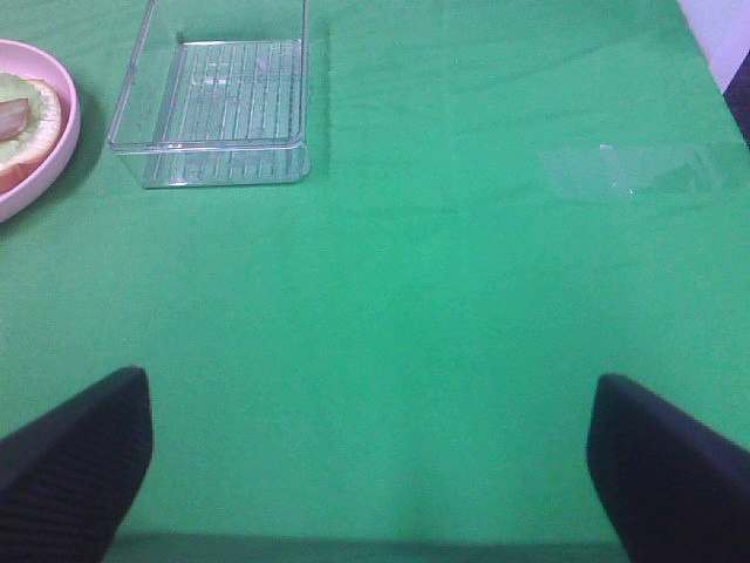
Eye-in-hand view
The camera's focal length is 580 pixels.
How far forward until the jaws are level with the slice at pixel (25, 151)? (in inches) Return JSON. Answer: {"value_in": 12.9}
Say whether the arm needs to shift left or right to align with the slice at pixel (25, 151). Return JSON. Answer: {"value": "left"}
